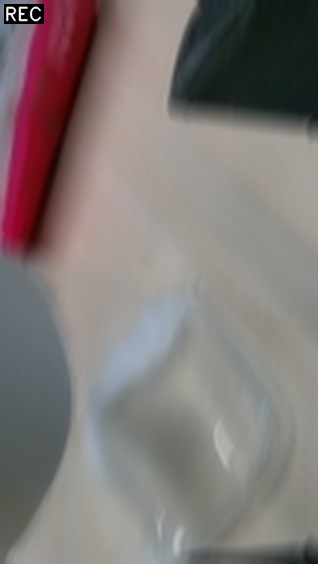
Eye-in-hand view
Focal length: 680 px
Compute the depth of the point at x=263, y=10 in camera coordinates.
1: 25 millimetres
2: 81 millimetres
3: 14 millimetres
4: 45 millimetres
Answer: 2
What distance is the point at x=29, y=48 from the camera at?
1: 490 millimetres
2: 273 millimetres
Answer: 2
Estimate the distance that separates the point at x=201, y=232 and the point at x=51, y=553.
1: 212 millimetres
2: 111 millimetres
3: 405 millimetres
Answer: 2
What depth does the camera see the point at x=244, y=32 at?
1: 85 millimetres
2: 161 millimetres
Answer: 1
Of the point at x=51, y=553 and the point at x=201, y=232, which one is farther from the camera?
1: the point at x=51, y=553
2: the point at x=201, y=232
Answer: 2
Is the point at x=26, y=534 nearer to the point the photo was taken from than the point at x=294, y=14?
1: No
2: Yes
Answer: 1
